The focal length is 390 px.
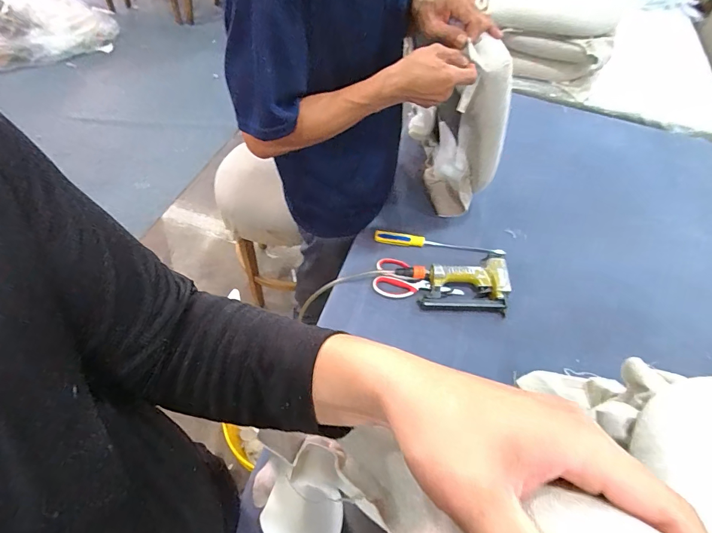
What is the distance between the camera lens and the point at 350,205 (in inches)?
33.76

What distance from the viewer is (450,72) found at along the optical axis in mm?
552

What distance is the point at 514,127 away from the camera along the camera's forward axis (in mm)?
1189

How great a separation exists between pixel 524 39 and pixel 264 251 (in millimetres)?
1305

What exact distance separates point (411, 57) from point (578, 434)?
1.766 ft

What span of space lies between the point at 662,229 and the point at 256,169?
3.629 ft

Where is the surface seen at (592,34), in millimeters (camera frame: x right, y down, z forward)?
(764, -751, 1271)

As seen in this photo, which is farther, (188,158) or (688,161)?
(188,158)

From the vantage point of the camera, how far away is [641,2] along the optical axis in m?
1.78

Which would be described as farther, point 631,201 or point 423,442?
point 631,201

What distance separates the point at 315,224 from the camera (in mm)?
888

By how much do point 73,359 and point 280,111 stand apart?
45.9cm

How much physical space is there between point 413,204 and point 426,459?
86.7 centimetres

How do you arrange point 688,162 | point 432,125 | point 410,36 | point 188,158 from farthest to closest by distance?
point 188,158
point 688,162
point 432,125
point 410,36

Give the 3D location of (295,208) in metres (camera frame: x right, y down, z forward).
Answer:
(-0.134, -0.129, 0.877)

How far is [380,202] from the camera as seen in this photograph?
84.4 centimetres

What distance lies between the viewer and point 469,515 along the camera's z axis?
0.17m

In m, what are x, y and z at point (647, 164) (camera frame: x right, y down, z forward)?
(0.826, -0.289, 1.114)

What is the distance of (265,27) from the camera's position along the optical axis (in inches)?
20.72

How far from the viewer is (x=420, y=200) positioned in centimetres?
101.7

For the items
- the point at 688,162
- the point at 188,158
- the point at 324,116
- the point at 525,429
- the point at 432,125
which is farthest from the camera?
the point at 188,158

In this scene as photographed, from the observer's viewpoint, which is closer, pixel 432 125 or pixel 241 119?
pixel 241 119

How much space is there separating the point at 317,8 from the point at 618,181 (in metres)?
0.96
